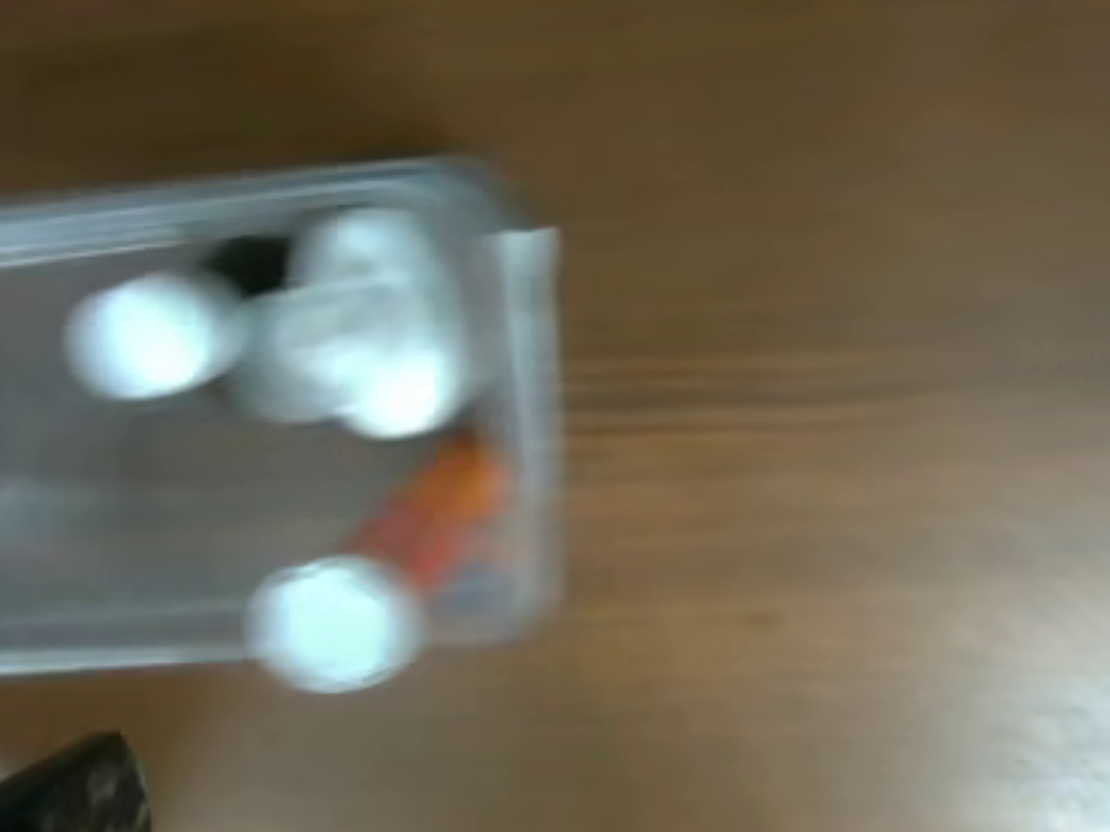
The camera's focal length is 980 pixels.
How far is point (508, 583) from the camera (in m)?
0.382
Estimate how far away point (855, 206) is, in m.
0.339
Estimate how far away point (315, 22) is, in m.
0.342
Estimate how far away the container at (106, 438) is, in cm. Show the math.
Actual size ≈ 19.1 cm
Opposite edges: (89, 193), (123, 665)
Size in pixels = √((123 - 89)² + (665 - 193)²) = 473 px
Distance = focal length × actual size / size in pixels = 980 × 19.1 / 473 = 39.6 cm
